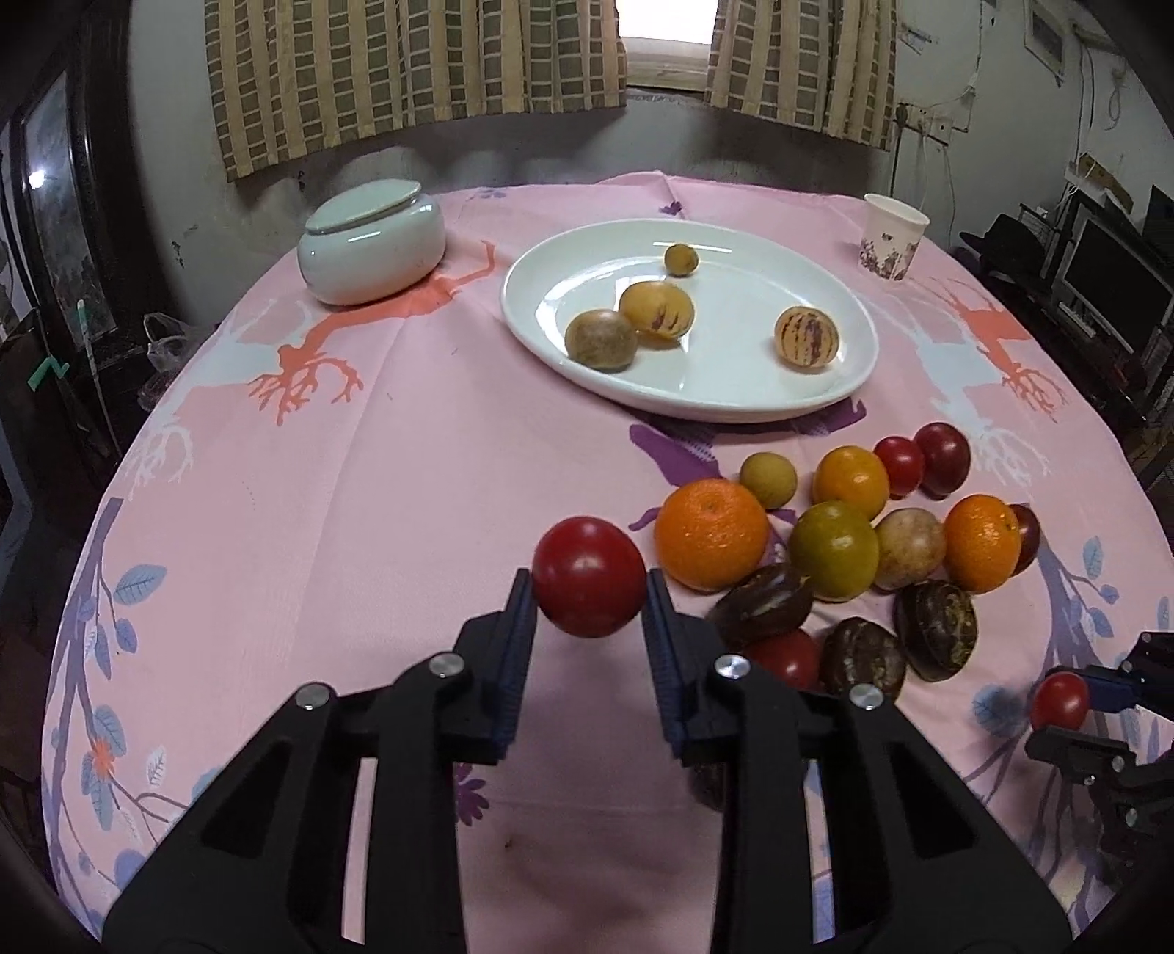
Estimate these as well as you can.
The red tomato near <588, 571> vs the white jar near <373, 240>: which is smaller in real life? the red tomato
Taking the paper cup near <894, 227> as the starting point, is the white plate near <727, 376> up or down in the frame? down
The red tomato near <588, 571> is the goal: which vertical direction on screen gets the paper cup near <894, 227> there? down
quick one: in the image, would the white jar near <373, 240> go down or up to get to the red tomato near <588, 571>? down
Would a robot that picked up the white jar near <373, 240> and carried it to the red tomato near <588, 571> need to move it farther from the camera or closer to the camera? closer
